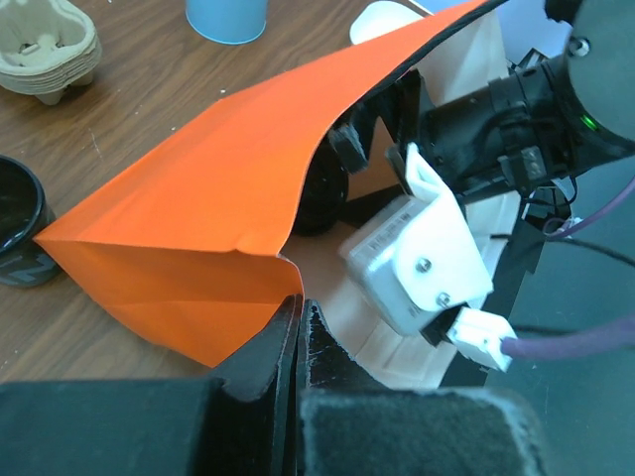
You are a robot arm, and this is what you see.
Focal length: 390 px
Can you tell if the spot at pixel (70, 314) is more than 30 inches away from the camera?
no
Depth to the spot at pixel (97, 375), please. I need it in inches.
~12.9 inches
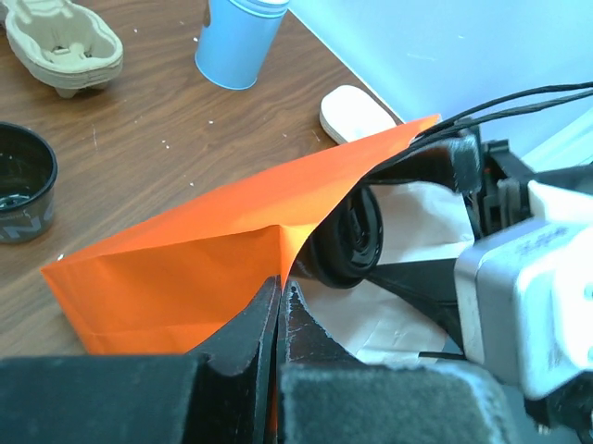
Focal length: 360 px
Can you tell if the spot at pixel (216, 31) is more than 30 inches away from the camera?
no
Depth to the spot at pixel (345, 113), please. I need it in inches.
~25.6 inches
